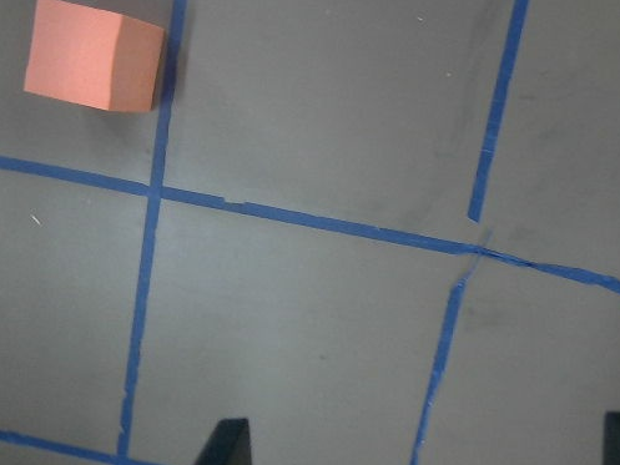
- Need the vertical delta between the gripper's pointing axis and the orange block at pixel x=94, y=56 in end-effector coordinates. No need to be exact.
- 14 centimeters up
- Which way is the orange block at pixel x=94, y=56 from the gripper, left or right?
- left
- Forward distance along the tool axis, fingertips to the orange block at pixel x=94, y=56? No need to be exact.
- 23 centimeters
